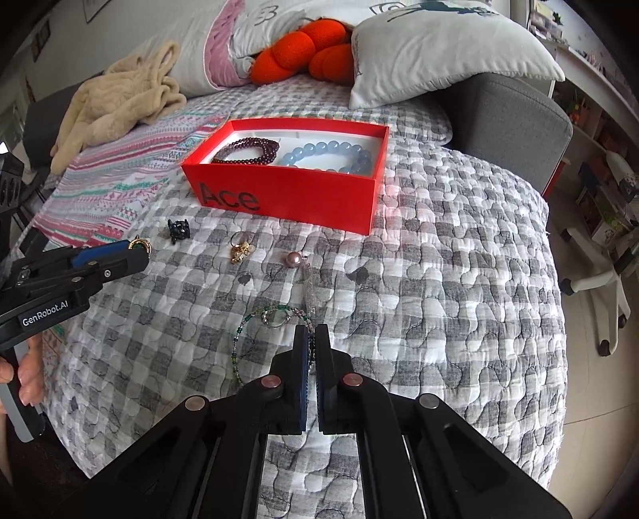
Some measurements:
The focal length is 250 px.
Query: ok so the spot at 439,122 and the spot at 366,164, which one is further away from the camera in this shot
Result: The spot at 439,122
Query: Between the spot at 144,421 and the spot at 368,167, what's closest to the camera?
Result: The spot at 144,421
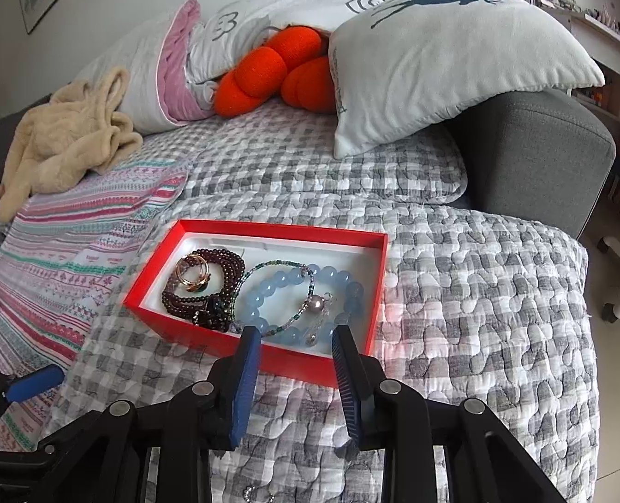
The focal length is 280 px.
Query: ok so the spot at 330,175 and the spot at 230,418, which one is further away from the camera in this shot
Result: The spot at 330,175
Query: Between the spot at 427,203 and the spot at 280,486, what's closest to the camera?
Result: The spot at 280,486
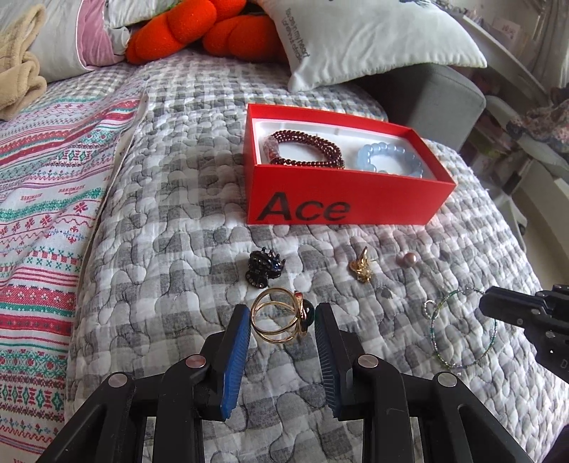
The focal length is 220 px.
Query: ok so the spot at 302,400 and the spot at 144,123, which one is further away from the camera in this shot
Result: The spot at 144,123
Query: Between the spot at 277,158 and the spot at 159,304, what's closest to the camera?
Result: The spot at 159,304
